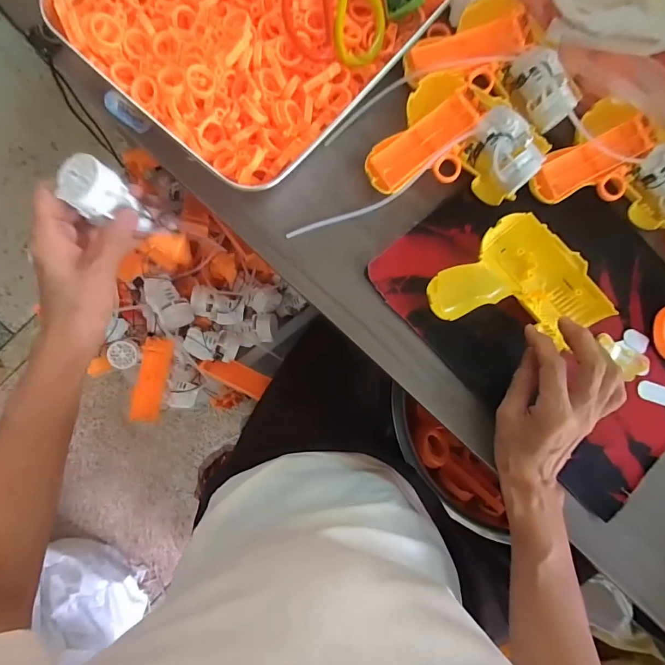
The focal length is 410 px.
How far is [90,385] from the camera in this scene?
1.023 metres

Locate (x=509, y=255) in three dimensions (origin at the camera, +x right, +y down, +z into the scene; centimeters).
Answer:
(16.9, -7.2, 38.9)

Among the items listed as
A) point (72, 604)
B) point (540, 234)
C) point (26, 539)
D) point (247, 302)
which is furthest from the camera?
point (72, 604)

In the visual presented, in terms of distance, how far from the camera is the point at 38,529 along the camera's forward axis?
0.299 metres

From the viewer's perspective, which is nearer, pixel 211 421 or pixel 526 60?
pixel 526 60

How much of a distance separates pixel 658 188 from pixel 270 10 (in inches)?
15.31

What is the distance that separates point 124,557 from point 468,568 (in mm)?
917

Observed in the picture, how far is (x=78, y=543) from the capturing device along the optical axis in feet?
3.070

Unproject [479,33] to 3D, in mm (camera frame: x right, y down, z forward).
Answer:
(137, -276, 390)

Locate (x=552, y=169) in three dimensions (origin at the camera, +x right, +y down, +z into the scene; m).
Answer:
(0.207, -0.152, 0.388)

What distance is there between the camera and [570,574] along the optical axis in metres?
0.326

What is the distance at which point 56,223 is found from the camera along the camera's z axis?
298 mm

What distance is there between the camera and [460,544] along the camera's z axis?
1.564ft

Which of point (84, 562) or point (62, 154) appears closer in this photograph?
point (84, 562)

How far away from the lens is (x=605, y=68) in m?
0.389

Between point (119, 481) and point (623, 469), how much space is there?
106.5cm

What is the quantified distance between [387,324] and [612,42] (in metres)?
0.316

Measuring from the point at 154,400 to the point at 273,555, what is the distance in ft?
1.196

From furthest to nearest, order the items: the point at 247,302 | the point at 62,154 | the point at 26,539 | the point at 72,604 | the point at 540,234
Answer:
the point at 62,154
the point at 72,604
the point at 247,302
the point at 540,234
the point at 26,539

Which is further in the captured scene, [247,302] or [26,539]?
[247,302]

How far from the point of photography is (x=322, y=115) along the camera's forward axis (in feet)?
1.178

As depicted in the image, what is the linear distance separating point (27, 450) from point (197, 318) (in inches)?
11.03

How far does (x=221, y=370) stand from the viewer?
0.558m
